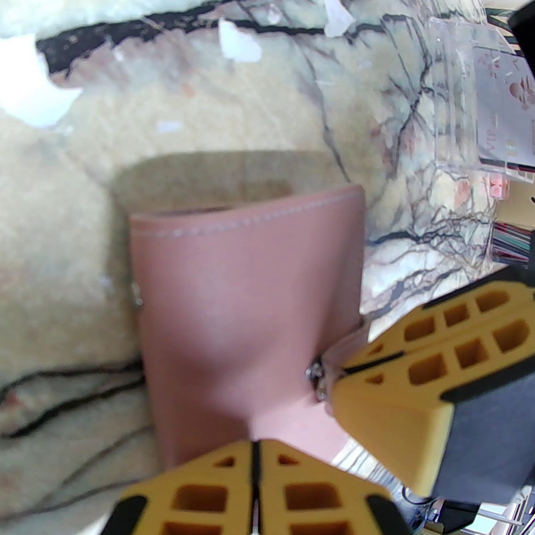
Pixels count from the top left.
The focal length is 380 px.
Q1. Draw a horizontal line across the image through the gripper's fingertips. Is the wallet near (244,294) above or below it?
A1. above

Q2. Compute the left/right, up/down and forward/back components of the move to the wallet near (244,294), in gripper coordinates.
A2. 3mm right; 42mm up; 6mm forward

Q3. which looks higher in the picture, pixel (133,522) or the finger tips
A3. the finger tips

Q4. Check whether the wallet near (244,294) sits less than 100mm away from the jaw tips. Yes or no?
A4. yes

